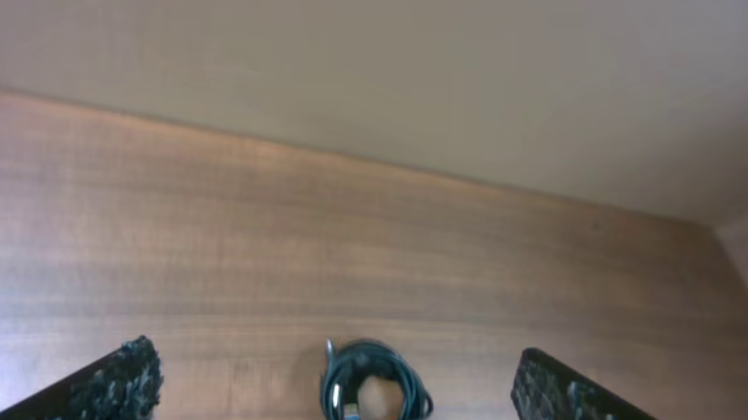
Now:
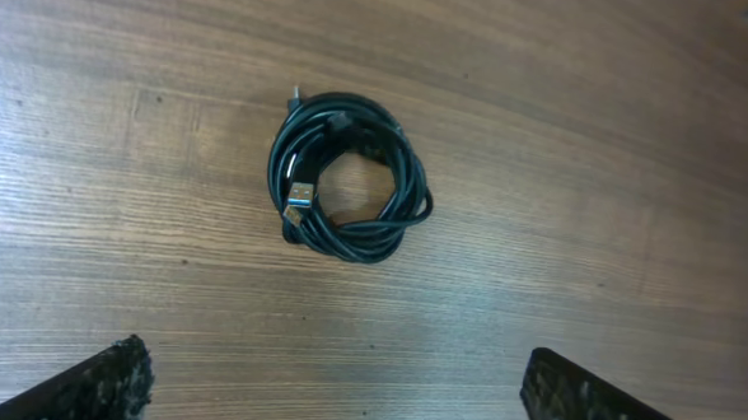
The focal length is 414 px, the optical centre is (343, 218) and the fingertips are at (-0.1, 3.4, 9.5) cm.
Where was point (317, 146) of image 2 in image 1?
[350, 378]
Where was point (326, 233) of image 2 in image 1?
out of view
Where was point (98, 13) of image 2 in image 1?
[208, 320]
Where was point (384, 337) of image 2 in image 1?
out of view
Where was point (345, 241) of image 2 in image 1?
out of view
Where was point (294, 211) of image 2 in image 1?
out of view
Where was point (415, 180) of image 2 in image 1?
[416, 387]
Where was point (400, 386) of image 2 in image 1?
out of view
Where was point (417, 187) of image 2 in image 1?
[419, 392]
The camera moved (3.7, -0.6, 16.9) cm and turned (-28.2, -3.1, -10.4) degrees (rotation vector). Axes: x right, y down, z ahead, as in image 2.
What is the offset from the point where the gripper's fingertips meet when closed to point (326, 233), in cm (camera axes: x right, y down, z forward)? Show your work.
In image 1: out of view, so can't triangulate
Depth by eye: about 26.5 cm
Right of the camera = (x - centre x) * depth / focal length = (326 - 343) * 26.5 / 414 = -1.1 cm
Down from the camera = (y - centre y) * depth / focal length = (233 - 218) * 26.5 / 414 = 1.0 cm
Offset = (right, down, depth) - fingertips = (-1.1, 1.0, 26.5) - (-0.1, 3.4, 9.5) = (-1.0, -2.4, 17.0) cm
Between the fingers? no
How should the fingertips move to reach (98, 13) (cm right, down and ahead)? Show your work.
In image 1: (208, 320)
Lens distortion: small
Without the rotation = (208, 320) rotated by (28.2, 3.1, 10.4) degrees = (233, 89)
Disparity in x = 233 - 98 = 135 px
Pixels from centre = 233 - 343 = -110 px
Depth = (focal length * move right - pixels from centre * move ahead) / disparity = (414 * 3.7 - (-110) * 16.9) / 135 = (1531.8 - (-1859)) / 135 = 3390.8 / 135 = 25.1 cm
Right of the camera: about -15.0 cm
Down from the camera: about -12.6 cm
Offset = (right, down, depth) - fingertips = (-15.0, -12.6, 25.1) - (-0.1, 3.4, 9.5) = (-14.9, -16.0, 15.6) cm
Between the fingers? no
